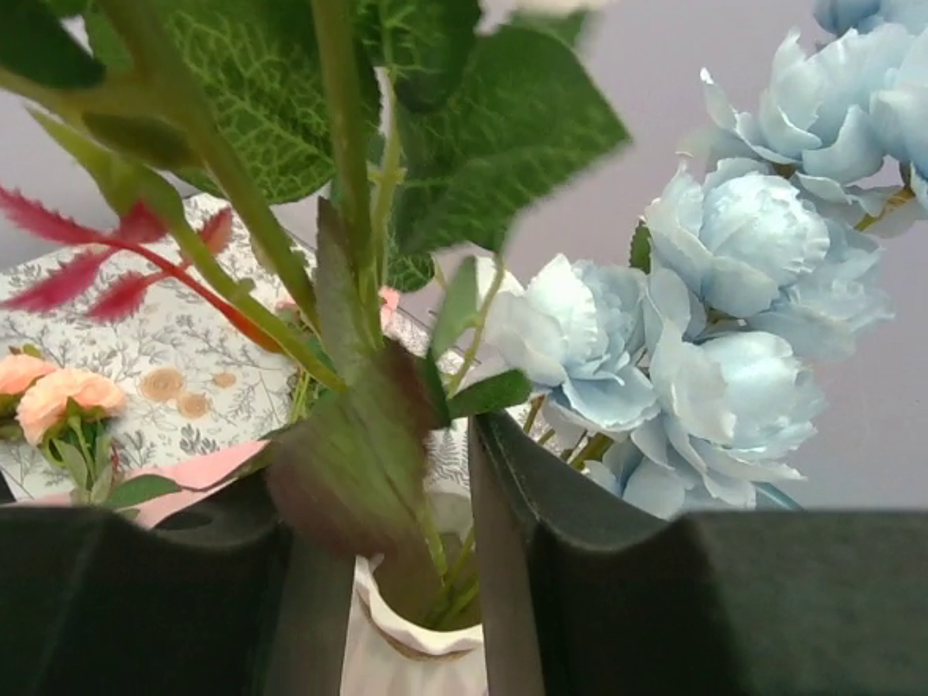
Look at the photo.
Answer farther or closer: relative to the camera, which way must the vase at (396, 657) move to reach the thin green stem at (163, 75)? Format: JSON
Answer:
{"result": "closer"}
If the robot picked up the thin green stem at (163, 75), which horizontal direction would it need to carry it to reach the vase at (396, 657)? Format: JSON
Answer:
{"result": "right"}
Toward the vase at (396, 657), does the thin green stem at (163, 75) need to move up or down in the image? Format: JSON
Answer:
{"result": "down"}
